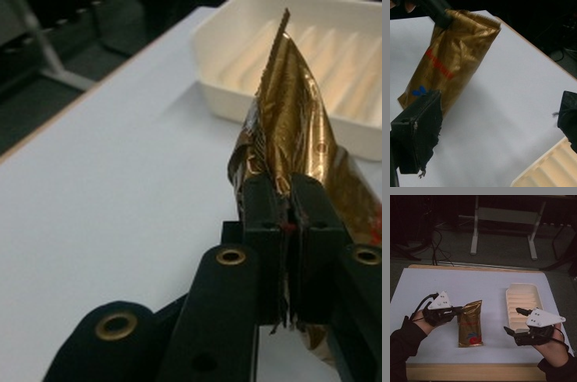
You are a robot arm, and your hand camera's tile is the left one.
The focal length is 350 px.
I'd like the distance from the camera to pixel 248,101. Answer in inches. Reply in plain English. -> The z-distance from the camera to pixel 248,101 is 13.3 in.
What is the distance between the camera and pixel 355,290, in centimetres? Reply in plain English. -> Looking through the camera, pixel 355,290 is about 6.0 cm away.
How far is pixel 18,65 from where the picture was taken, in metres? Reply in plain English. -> From where the picture was taken, pixel 18,65 is about 1.962 m away.
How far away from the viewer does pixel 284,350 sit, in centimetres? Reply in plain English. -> Pixel 284,350 appears at a camera distance of 22.8 cm.
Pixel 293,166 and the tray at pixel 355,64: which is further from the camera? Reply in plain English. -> Of pixel 293,166 and the tray at pixel 355,64, the one sitting further away is the tray at pixel 355,64.
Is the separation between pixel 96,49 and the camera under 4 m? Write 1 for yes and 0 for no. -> 1
